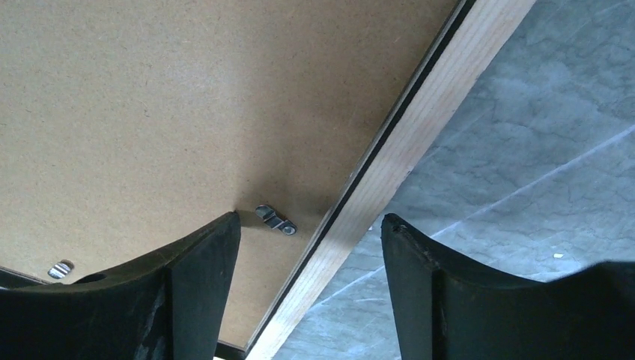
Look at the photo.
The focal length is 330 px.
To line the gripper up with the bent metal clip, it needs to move 17 mm left.
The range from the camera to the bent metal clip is 157 mm.
